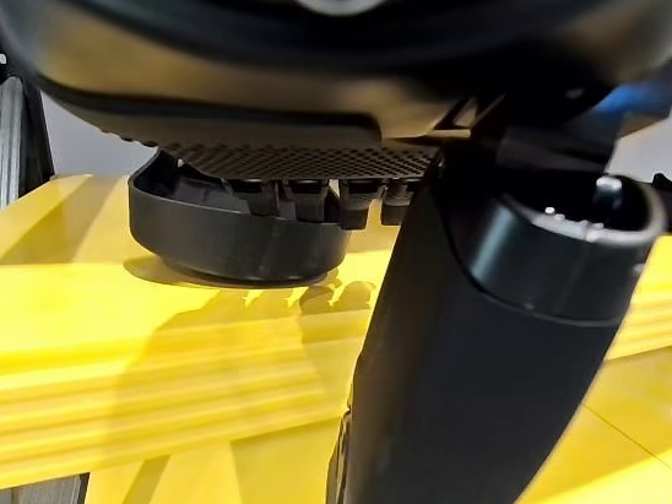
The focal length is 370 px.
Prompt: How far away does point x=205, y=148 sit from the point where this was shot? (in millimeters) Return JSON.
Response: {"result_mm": 81}

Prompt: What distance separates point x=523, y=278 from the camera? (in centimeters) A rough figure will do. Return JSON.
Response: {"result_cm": 5}

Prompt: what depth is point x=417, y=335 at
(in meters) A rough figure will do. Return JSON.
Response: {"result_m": 0.06}

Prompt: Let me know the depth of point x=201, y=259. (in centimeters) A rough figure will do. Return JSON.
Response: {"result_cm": 18}

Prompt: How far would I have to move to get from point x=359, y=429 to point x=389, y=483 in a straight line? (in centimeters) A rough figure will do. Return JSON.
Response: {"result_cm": 1}

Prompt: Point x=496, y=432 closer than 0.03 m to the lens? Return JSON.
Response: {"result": false}

